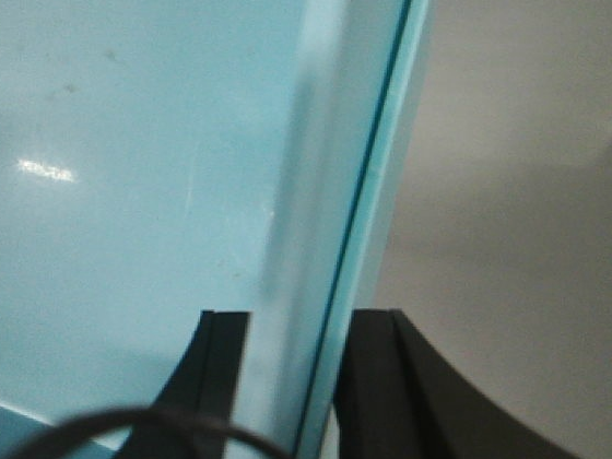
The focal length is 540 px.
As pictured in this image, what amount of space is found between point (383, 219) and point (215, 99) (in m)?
0.09

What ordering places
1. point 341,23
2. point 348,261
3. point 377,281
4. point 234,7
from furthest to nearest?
point 377,281, point 234,7, point 348,261, point 341,23

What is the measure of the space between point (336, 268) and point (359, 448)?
0.106ft

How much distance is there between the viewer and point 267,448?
0.10m

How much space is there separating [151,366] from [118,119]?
0.291 feet

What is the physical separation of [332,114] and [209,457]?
2.09 inches

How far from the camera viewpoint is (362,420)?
8.4cm

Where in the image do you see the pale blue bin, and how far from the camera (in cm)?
[114, 153], 18.9 cm

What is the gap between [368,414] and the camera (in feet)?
0.28

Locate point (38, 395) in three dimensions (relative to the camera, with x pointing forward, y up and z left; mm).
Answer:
(213, -64, 104)

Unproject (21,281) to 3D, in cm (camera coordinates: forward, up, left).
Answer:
(20.7, -2.0, 10.9)

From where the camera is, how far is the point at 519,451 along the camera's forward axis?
0.07m

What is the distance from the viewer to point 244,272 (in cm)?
18.6

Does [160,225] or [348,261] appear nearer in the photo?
[348,261]

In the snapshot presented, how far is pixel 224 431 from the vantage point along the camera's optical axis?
0.08 metres

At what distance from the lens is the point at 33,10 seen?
193 millimetres

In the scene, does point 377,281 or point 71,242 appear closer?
point 71,242

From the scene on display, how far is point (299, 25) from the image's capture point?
0.567 ft
